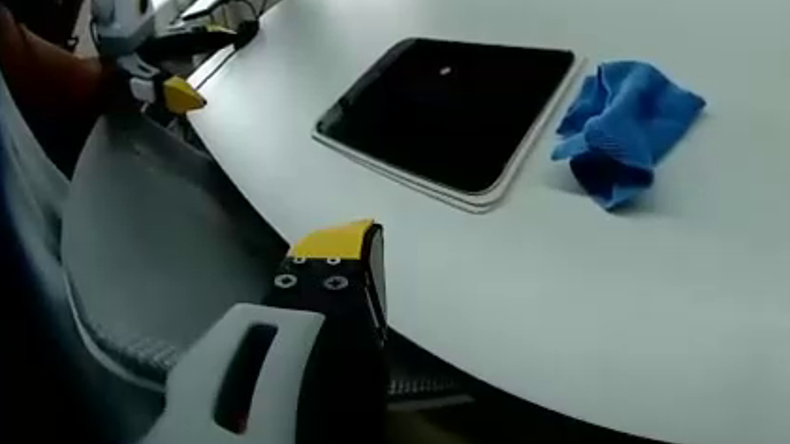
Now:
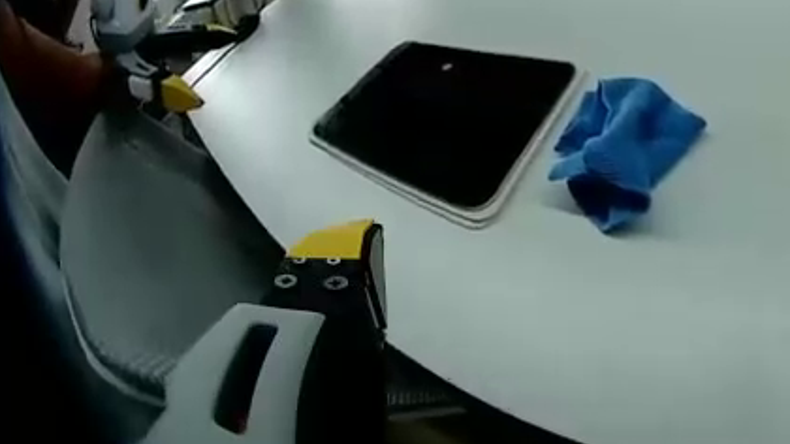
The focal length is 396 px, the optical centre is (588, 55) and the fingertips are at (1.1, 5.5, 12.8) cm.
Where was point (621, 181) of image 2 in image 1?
[624, 158]
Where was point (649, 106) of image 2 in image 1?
[648, 87]
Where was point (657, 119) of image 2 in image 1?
[656, 100]
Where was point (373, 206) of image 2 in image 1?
[376, 197]
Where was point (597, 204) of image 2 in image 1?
[600, 183]
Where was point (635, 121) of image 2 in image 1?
[635, 100]
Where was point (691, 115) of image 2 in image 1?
[689, 95]
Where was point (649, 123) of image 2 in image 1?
[649, 102]
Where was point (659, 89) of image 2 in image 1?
[657, 72]
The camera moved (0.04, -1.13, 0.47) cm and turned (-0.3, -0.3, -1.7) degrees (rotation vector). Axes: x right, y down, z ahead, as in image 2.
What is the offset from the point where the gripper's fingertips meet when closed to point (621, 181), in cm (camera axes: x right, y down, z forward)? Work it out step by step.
In image 1: (624, 158)
Lens distortion: small
With the camera's turn undone = (624, 158) rotated by (0.3, 0.3, 1.7) degrees = (623, 157)
Shift in y = 157 - 181 = -24 px
Pixels from centre = 157 - 55 = 102 px
Depth = (focal length · move down - pixels from centre · move ahead) / shift = (396 · (-1.13) - 102 · 0.47) / (-24) = (-447.48 - 47.94) / (-24) = -495.42 / (-24) = 20.6 cm
Right of the camera ≈ 1.8 cm
Down from the camera ≈ 6.8 cm
From the fingertips = (right, down, depth) - fingertips = (1.8, 6.8, 20.6) - (1.1, 5.5, 12.8) = (0.7, 1.3, 7.8) cm
Between the fingers? no
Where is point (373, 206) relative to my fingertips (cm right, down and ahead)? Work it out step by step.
In image 1: (376, 197)
Lens distortion: too large to triangulate
Depth by eye ≈ 24.1 cm
Right of the camera ≈ -15.6 cm
Down from the camera ≈ 10.9 cm
From the fingertips = (right, down, depth) - fingertips = (-15.6, 10.9, 24.1) - (1.1, 5.5, 12.8) = (-16.7, 5.4, 11.3) cm
Between the fingers? no
